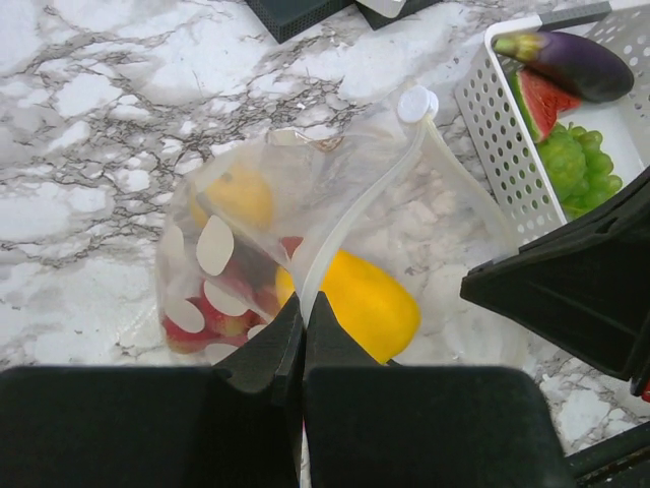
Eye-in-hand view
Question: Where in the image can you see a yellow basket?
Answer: Not visible

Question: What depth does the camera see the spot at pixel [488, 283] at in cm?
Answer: 20.2

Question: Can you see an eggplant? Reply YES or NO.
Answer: YES

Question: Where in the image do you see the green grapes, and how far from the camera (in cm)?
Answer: [573, 168], 34.6 cm

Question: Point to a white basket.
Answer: [488, 112]

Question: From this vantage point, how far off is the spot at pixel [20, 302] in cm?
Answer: 32.8

